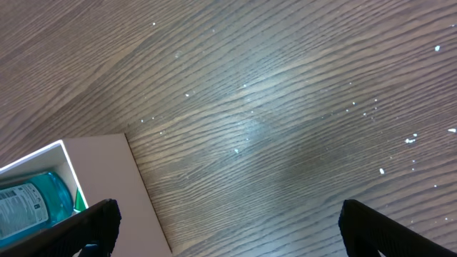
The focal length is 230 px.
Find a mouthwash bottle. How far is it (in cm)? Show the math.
Pixel: (36, 200)
Opposite edges: (20, 183), (39, 229)
Apparent size = √((39 − 20)² + (229 − 183)²) = 50 px
Real size ≈ 6.6 cm
Distance from the camera = focal length × real size ÷ apparent size = 230 × 6.6 ÷ 50 = 30.4 cm
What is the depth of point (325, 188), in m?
0.28
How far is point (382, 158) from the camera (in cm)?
26.5
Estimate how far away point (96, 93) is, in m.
0.34
